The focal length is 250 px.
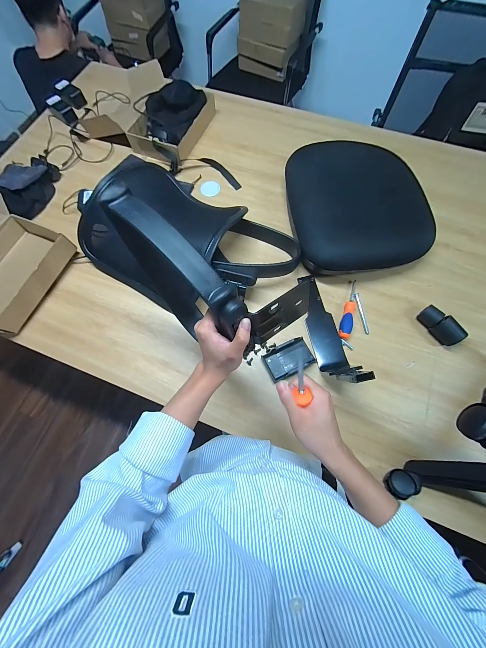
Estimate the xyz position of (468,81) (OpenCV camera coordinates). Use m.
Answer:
(0.857, -0.924, 0.951)

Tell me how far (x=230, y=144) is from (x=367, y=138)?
51.6 centimetres

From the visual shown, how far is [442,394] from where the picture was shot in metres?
0.635

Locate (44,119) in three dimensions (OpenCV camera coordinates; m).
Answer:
(-0.768, -0.789, 0.965)

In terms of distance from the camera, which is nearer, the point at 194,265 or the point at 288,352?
the point at 194,265

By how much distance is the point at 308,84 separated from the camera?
1.957 m

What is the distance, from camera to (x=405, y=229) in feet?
2.477

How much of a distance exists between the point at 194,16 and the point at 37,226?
2.128 metres

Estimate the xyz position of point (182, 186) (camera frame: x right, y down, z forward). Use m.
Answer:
(-0.206, -0.470, 0.852)

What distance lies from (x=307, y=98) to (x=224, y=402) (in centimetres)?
248.7

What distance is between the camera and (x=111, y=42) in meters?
1.710

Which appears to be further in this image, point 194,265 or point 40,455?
point 40,455

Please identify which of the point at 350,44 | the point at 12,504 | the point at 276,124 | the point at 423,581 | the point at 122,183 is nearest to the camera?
the point at 423,581

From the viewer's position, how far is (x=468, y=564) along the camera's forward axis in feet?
3.595

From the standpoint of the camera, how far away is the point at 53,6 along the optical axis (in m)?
1.138

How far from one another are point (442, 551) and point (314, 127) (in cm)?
126.5

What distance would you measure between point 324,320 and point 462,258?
0.502 meters

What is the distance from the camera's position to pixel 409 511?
1.114 ft

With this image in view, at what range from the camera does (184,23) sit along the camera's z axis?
1.804 metres

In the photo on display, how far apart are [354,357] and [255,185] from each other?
667 mm

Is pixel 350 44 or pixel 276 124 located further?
pixel 350 44

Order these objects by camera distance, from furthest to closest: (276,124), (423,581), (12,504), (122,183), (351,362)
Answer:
(12,504)
(276,124)
(122,183)
(351,362)
(423,581)

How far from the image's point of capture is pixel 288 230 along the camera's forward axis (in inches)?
32.20
